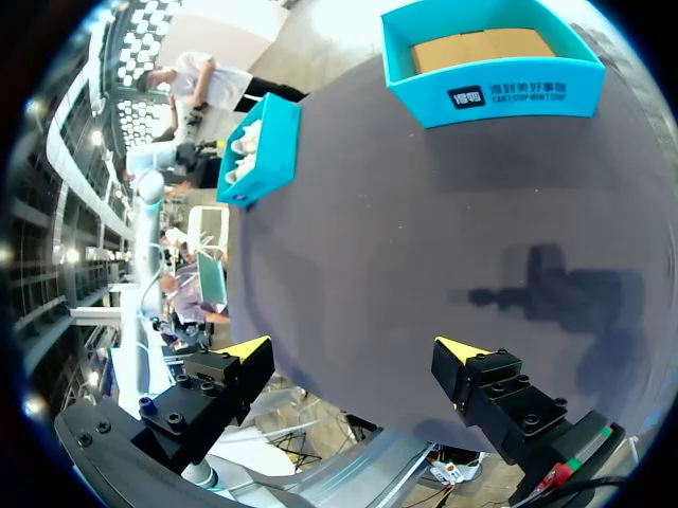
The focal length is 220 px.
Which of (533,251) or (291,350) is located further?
(291,350)

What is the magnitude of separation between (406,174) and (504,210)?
198 mm

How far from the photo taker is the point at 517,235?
27.7 cm

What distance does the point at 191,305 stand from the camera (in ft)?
4.916

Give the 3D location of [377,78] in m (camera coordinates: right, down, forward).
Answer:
(0.062, -0.474, 0.438)

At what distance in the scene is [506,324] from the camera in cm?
28.3

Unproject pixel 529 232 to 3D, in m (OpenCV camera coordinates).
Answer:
(0.270, -0.043, 0.264)

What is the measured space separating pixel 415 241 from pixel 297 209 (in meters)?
0.372

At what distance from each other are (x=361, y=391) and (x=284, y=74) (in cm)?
377.2

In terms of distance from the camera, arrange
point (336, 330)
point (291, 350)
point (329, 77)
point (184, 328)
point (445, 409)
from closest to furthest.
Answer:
point (445, 409)
point (336, 330)
point (291, 350)
point (329, 77)
point (184, 328)

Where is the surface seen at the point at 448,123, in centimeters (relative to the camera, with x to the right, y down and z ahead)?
(17.8, -25.8, 33.5)

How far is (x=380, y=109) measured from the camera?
0.435 m

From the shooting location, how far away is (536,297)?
0.833ft

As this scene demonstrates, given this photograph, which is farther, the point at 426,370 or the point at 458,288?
the point at 426,370

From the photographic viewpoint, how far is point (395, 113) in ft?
1.350

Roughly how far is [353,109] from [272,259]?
515 millimetres

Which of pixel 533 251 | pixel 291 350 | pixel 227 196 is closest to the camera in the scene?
pixel 533 251

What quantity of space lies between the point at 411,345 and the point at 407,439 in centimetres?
59.4

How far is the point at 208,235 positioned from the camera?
3112 mm

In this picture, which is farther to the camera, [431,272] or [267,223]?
[267,223]

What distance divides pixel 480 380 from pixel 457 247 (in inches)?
12.26

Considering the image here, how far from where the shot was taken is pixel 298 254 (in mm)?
604

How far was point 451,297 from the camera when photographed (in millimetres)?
347
